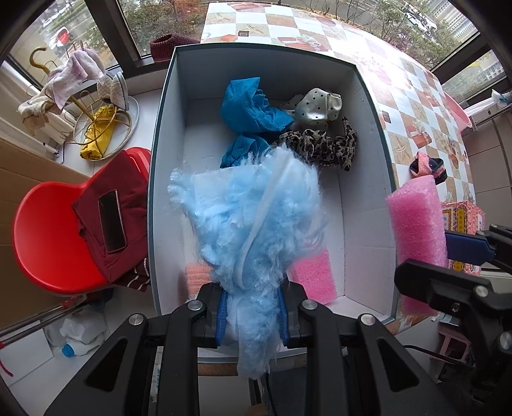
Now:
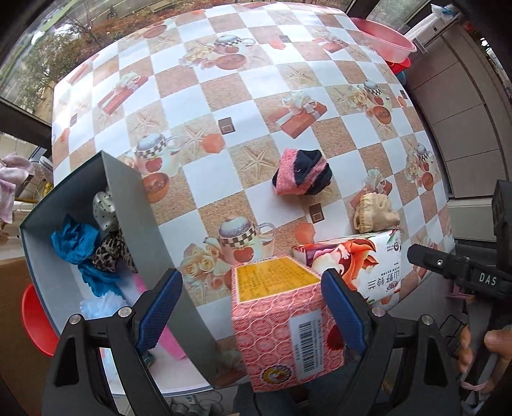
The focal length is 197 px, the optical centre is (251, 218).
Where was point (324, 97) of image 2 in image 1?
[430, 132]
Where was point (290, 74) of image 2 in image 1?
[415, 108]
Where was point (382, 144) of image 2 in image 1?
[454, 179]
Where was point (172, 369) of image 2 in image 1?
hidden
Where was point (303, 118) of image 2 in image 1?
[422, 139]
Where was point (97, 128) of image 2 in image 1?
hidden
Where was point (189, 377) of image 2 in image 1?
hidden
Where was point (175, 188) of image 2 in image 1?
hidden
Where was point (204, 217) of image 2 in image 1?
hidden
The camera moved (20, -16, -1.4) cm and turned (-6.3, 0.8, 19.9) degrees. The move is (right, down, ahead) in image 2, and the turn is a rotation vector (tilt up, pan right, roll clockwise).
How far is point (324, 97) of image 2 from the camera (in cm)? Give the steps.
In image 1: (430, 132)
Lens distortion: too large to triangulate
Estimated depth ≈ 27.1 cm
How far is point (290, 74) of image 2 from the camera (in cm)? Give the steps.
In image 1: (415, 108)
Lens distortion: too large to triangulate
Estimated depth ≈ 26.5 cm
